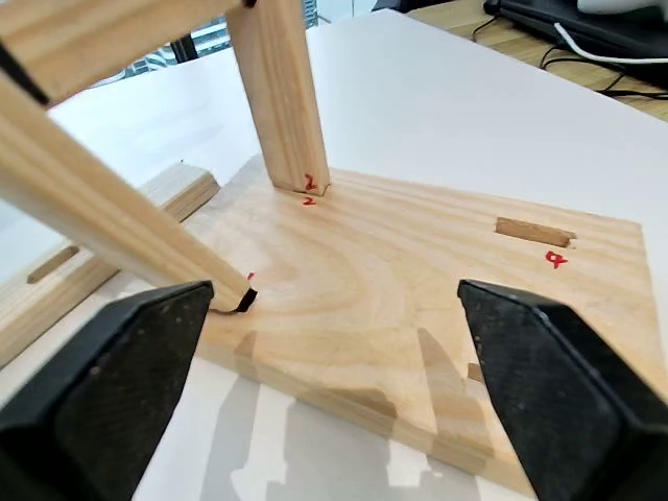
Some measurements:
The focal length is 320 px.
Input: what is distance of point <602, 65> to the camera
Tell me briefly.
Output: Point <602, 65> lies at roughly 34.4 cm from the camera.
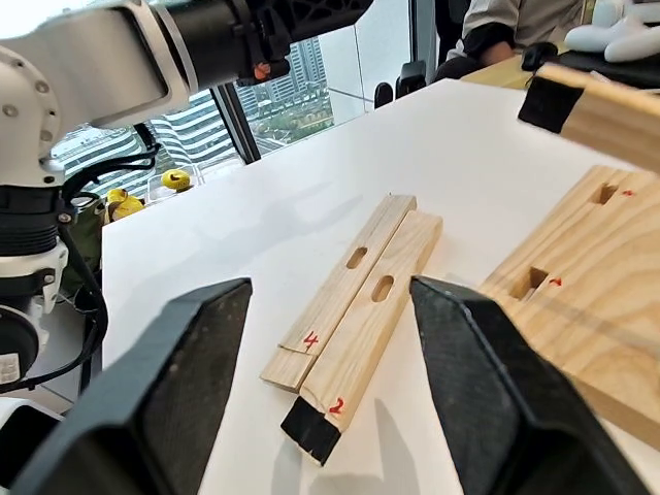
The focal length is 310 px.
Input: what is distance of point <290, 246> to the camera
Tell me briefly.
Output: Point <290, 246> lies at roughly 35.6 cm from the camera.
